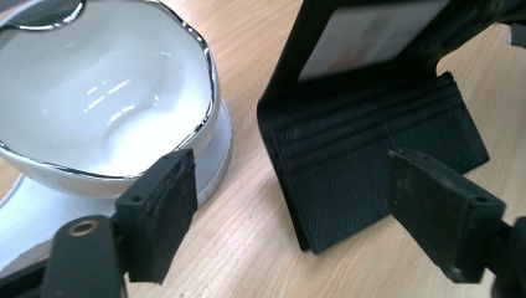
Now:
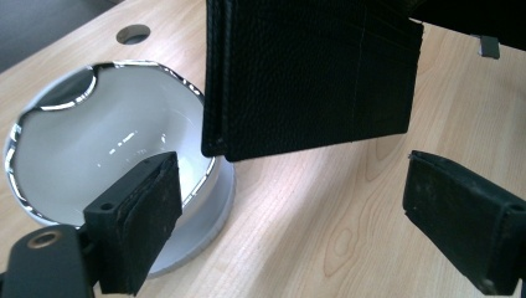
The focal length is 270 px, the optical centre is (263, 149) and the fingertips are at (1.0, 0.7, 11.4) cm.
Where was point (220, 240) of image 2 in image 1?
[209, 206]
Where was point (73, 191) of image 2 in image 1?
[54, 137]
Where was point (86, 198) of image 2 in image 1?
[69, 146]
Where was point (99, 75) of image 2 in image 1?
[87, 2]
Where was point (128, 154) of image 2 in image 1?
[119, 105]
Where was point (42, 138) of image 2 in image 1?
[18, 64]
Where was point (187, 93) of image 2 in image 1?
[184, 35]
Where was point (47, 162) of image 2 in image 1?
[24, 95]
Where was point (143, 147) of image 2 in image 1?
[135, 99]
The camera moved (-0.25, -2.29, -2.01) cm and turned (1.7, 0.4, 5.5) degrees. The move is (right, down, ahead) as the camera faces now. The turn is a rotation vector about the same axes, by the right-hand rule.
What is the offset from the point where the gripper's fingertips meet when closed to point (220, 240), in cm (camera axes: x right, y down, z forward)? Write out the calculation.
Same point in image 1: (209, 206)
Lens distortion: small
Corrected for the turn = (209, 206) rotated by (-1.7, -0.4, -5.5) degrees = (213, 220)
Parallax in y = 220 − 240 = -20 px
Pixels from centre = 220 − 149 = 71 px
Depth = (focal length × move down − pixels from centre × move ahead) / parallax = (270 × (-2.29) − 71 × (-2.01)) / (-20) = (-618.3 − (-142.71)) / (-20) = -475.59 / (-20) = 23.8 cm
Right of the camera = (x − centre x) × depth / focal length = (220 − 263) × 23.8 / 270 = -3.8 cm
Down from the camera = (y − centre y) × depth / focal length = (240 − 149) × 23.8 / 270 = 8.0 cm
Offset = (right, down, depth) − fingertips = (-3.8, 8.0, 23.8) − (1.0, 0.7, 11.4) = (-4.8, 7.3, 12.4) cm
Would closing now pinch that exact spot? no
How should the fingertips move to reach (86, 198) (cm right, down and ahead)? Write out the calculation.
Same point in image 1: (69, 146)
Lens distortion: small
Corrected for the turn = (69, 146) rotated by (-1.7, -0.4, -5.5) degrees = (67, 173)
Parallax in y = 173 − 198 = -25 px
Pixels from centre = 173 − 149 = 24 px
Depth = (focal length × move down − pixels from centre × move ahead) / parallax = (270 × (-2.29) − 24 × (-2.01)) / (-25) = (-618.3 − (-48.24)) / (-25) = -570.06 / (-25) = 22.8 cm
Right of the camera ≈ -15.1 cm
Down from the camera ≈ 4.2 cm
Offset = (right, down, depth) − fingertips = (-15.1, 4.2, 22.8) − (1.0, 0.7, 11.4) = (-16.1, 3.5, 11.4) cm
Would closing now pinch that exact spot? no
